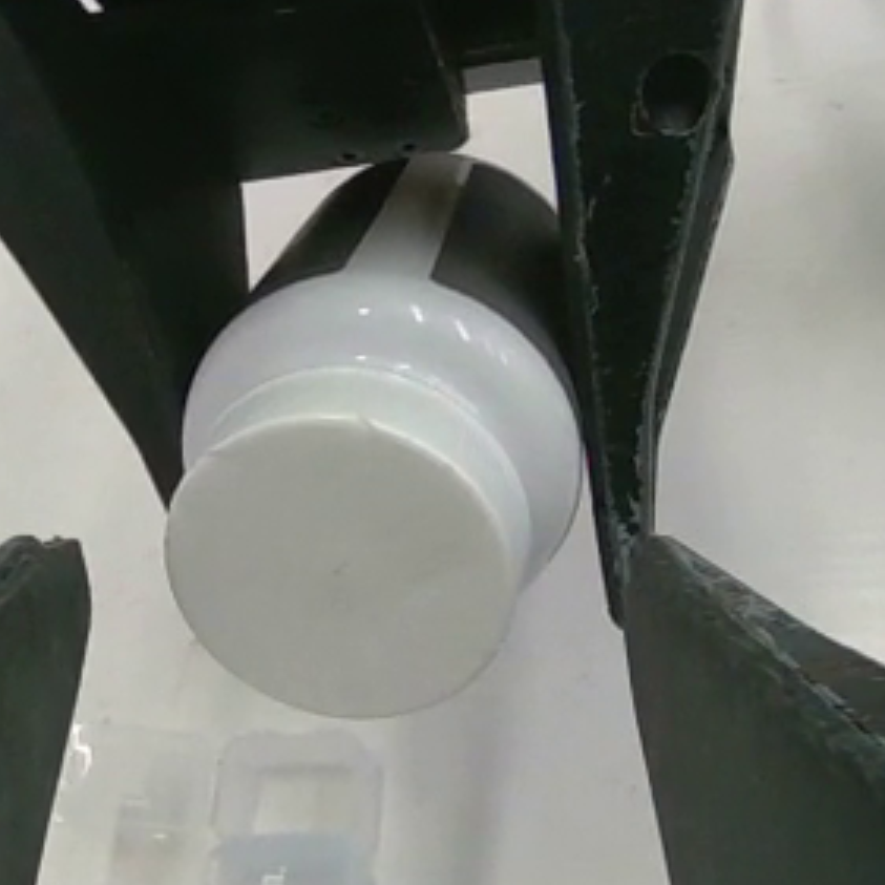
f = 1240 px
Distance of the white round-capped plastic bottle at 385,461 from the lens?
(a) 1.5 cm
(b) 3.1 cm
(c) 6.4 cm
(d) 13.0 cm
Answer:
(d) 13.0 cm
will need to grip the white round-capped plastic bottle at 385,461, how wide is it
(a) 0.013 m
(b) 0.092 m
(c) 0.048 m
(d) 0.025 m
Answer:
(c) 0.048 m
